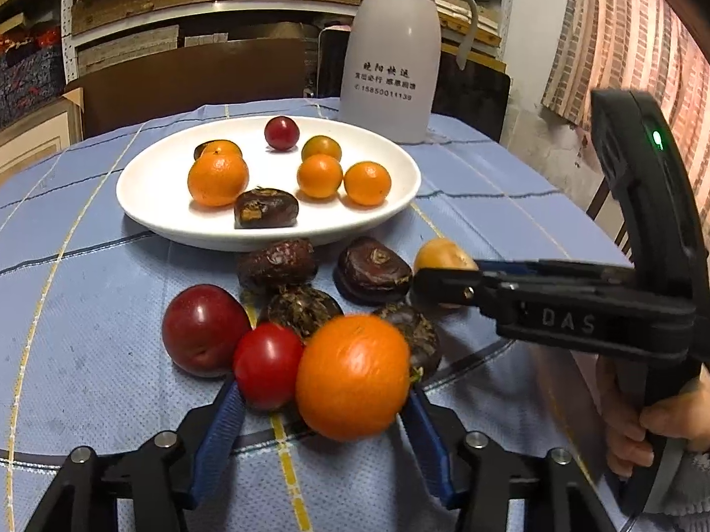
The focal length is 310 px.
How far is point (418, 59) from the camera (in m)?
0.290
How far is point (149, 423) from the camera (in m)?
0.116
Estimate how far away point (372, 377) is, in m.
0.090
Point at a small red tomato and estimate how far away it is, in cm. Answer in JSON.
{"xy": [268, 366], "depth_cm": 10.6}
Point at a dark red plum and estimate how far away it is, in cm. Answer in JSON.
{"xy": [206, 330], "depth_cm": 11.5}
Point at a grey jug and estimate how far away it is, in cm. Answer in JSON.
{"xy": [390, 61], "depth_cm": 29.4}
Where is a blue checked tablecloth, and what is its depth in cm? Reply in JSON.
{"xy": [76, 325], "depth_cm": 14.5}
